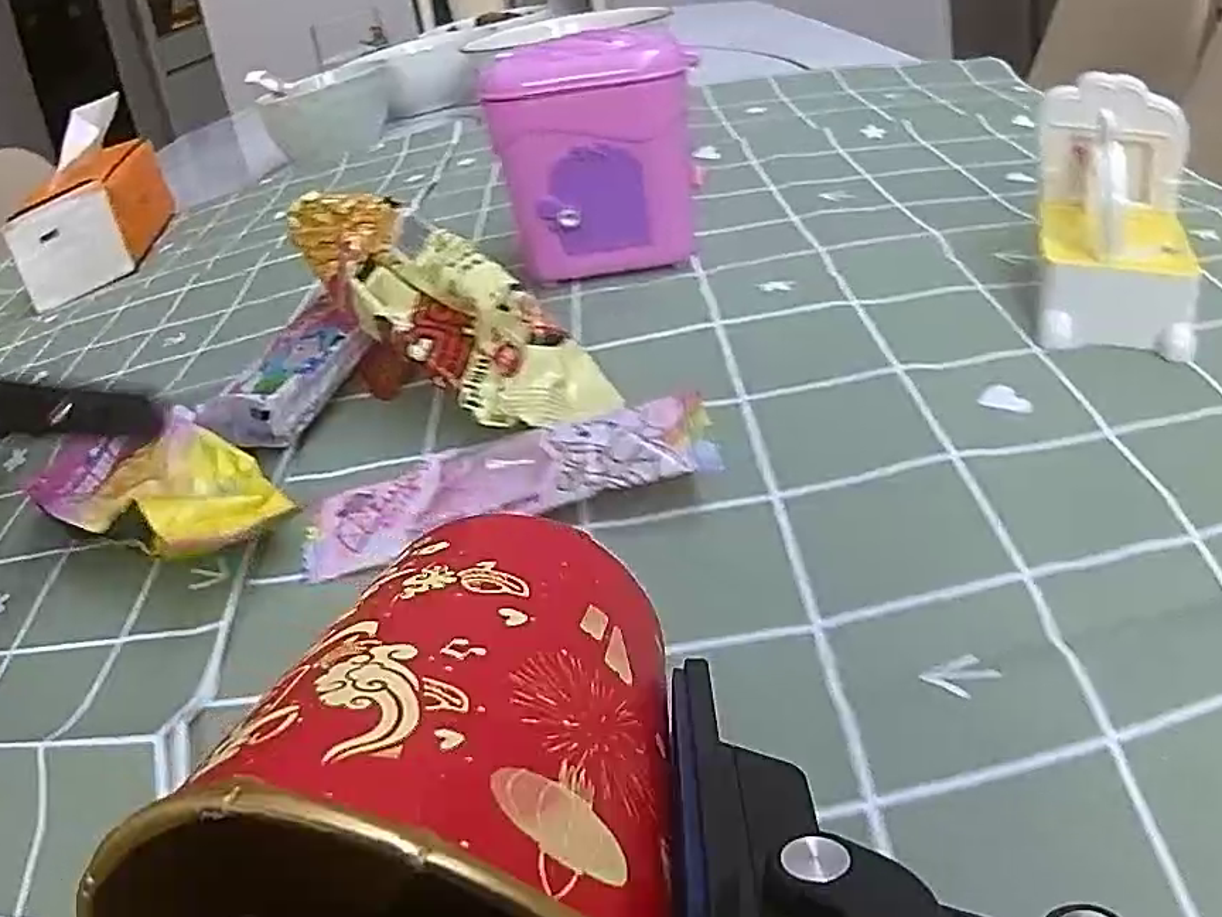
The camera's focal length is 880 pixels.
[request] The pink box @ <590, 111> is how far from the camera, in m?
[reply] 0.300 meters
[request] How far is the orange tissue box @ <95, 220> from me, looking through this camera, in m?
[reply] 0.483 meters
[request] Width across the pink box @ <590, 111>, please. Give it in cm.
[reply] 7.2 centimeters
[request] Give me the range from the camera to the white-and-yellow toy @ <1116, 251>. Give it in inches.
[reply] 9.7 inches
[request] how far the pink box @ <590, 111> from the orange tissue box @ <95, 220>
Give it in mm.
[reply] 396 millimeters
